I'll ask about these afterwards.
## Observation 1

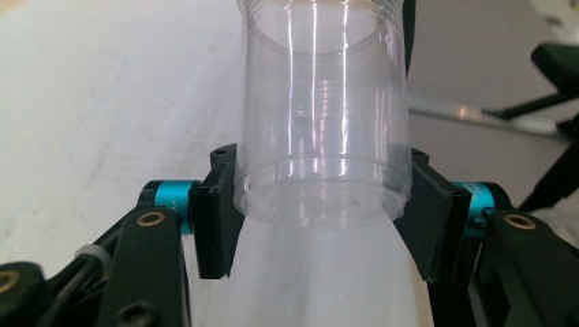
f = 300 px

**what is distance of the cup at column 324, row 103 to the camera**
85 mm

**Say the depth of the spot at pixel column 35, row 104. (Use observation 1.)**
295 mm

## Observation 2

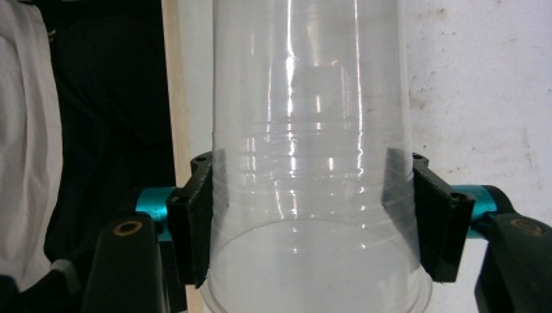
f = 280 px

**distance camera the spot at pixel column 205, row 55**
225 mm

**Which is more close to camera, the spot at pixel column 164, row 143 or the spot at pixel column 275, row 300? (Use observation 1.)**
The spot at pixel column 275, row 300

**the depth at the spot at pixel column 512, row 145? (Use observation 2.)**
217 mm

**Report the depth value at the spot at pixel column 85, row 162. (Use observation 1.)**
255 mm

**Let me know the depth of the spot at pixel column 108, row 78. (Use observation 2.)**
356 mm

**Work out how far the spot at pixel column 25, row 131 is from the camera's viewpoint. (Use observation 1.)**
273 mm

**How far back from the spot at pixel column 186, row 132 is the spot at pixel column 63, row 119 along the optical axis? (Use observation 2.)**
117 mm

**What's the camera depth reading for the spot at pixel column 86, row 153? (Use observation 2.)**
341 mm

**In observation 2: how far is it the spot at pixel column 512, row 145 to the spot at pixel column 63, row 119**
458 mm

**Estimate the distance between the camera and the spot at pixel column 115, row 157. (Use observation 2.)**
353 mm

